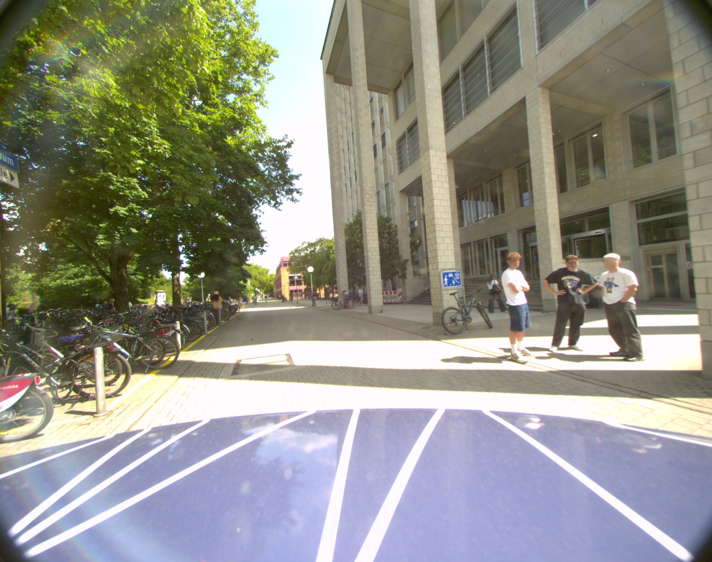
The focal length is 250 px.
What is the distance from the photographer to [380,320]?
11.2 m

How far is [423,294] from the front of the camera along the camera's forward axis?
19.8m

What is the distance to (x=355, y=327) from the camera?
979 centimetres

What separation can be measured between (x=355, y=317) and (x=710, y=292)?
11.7 m

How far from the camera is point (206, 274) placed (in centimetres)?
1254

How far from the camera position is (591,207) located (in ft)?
41.9

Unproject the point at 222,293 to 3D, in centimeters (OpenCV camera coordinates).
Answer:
(-2501, 184, 4655)

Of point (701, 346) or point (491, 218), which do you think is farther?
point (491, 218)

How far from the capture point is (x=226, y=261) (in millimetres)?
11362

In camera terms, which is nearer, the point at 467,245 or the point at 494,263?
the point at 494,263

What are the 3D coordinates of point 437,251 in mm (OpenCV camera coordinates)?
(2524, -1014, 7829)

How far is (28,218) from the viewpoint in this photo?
10830mm

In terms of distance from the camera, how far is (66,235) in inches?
255

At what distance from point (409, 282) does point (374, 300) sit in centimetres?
780

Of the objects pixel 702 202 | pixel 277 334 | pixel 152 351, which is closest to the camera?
pixel 702 202

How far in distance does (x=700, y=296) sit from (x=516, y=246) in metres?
15.2

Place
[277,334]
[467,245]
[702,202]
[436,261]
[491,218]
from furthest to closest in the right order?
1. [467,245]
2. [491,218]
3. [277,334]
4. [436,261]
5. [702,202]

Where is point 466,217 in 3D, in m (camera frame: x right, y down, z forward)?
(9.23, -5.63, 21.12)

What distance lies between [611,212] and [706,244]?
1242cm

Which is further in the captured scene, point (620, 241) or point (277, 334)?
point (620, 241)

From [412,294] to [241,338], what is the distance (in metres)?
14.1

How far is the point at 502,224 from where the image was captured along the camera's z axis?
1756 cm

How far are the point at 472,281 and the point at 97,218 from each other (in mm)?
21540
